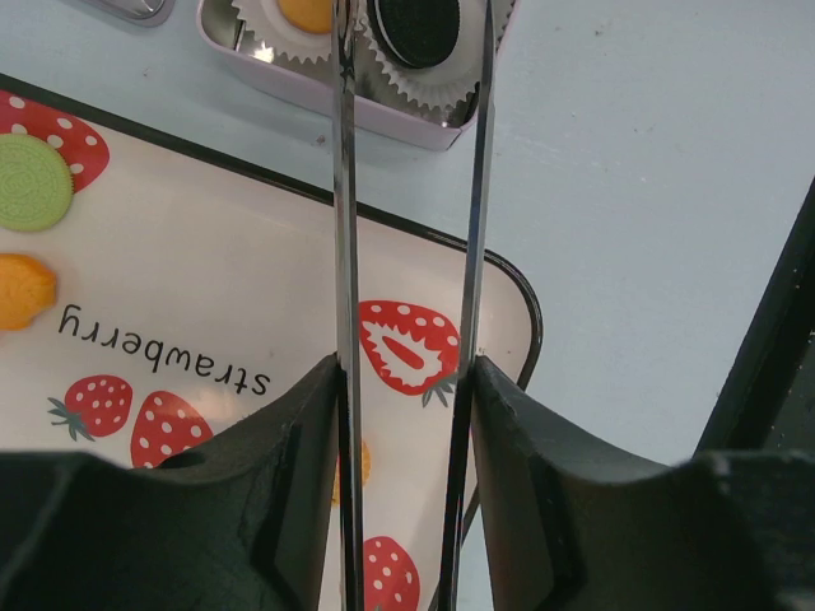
Looking at the image, is the orange cookie near (27,280) situated on the gripper's left or right?
left
The green disc left of the gripper? Write 1 for yes and 0 for no.
1
What distance separates the green disc from the camera? (in m) Round it. Number only.
0.23
